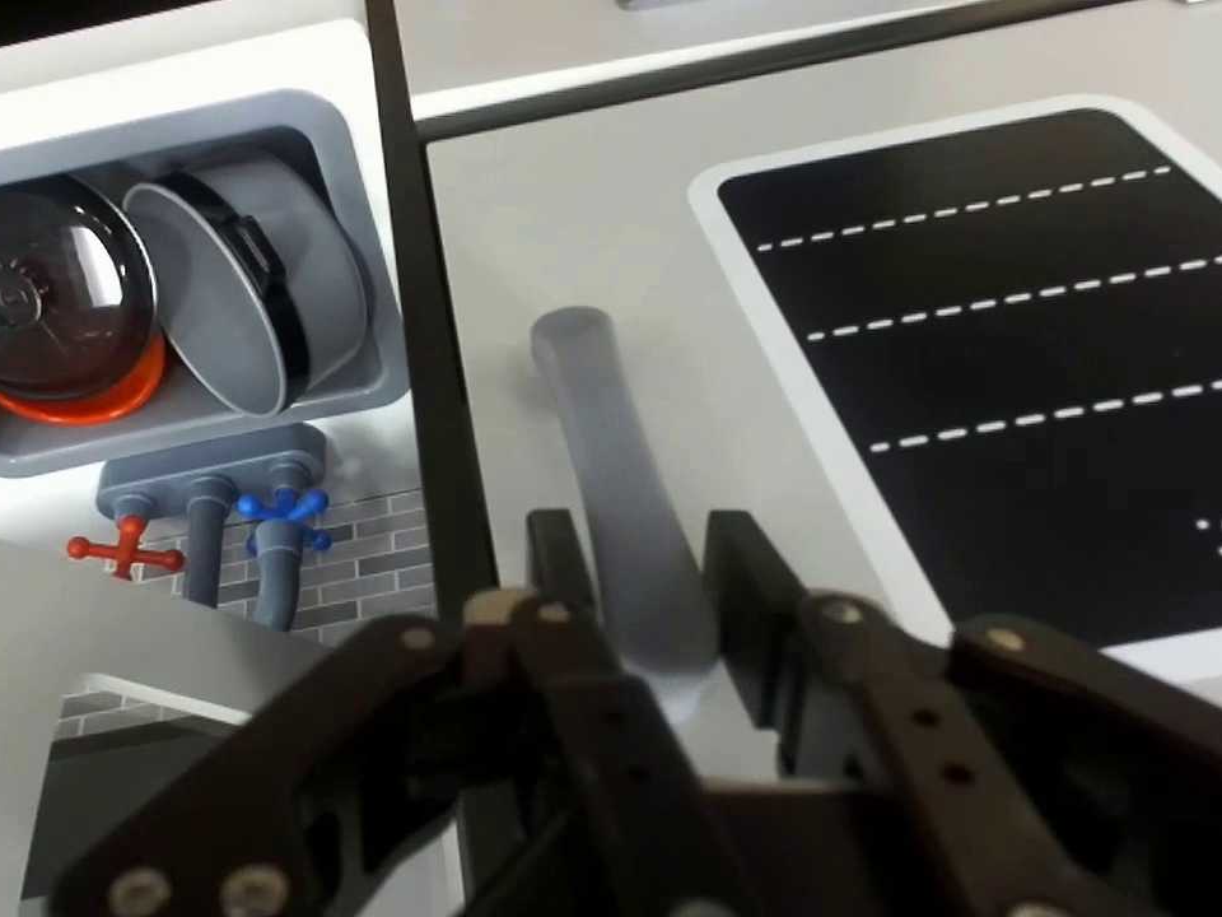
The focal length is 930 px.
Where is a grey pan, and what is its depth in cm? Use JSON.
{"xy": [247, 341], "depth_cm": 45.7}
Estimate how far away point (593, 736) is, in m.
0.094
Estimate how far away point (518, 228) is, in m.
0.278
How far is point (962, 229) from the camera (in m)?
0.248
